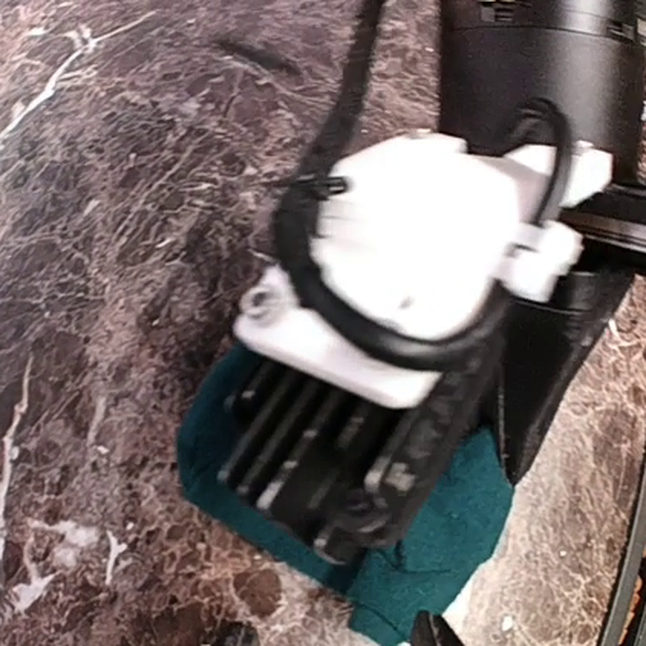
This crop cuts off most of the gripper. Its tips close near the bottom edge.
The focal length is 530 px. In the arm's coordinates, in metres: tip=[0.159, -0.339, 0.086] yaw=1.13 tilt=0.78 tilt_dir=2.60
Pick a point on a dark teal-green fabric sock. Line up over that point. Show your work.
Dark teal-green fabric sock: pixel (417, 576)
Going straight down, the gripper lands at: (309, 602)
Gap right in the picture ~ 0.030 m
Gap up in the picture ~ 0.009 m
Picture right, in the arm's axes = (cos(yaw), sin(yaw)) = (cos(1.13), sin(1.13)) = (0.427, 0.904)
Picture up, in the arm's axes = (-sin(yaw), cos(yaw)) = (-0.904, 0.427)
Move = gap right * picture right + gap up * picture up = 0.030 * (0.427, 0.904) + 0.009 * (-0.904, 0.427) = (0.005, 0.031) m
New position = tip + move = (0.159, -0.339) + (0.005, 0.031) = (0.164, -0.308) m
Distance to move = sqrt(0.005**2 + 0.031**2) = 0.031 m
Lined up before the move (within 0.02 m)? 0.031 >= 0.02, so no
